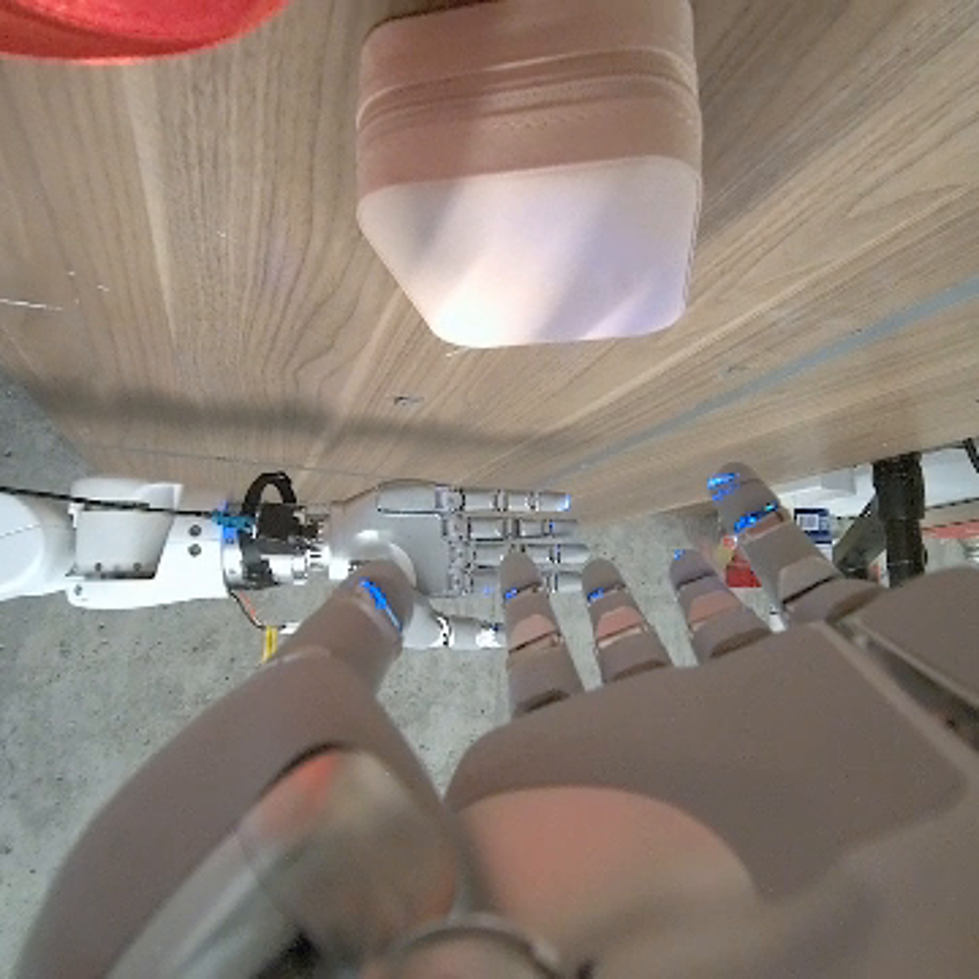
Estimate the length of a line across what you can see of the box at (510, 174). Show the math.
Actual size ~ 9.1 cm
Opposite edges: (357, 174), (700, 174)
Size in pixels = 700 - 357 = 343 px
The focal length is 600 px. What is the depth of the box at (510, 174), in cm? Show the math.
Depth = focal length * actual size / size in pixels = 600 * 9.1 / 343 = 15.9 cm
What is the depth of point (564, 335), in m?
0.235
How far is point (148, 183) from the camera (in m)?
0.232
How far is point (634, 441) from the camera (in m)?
0.562
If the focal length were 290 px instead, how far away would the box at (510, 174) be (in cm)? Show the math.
Depth = focal length * actual size / size in pixels = 290 * 9.1 / 343 = 7.7 cm
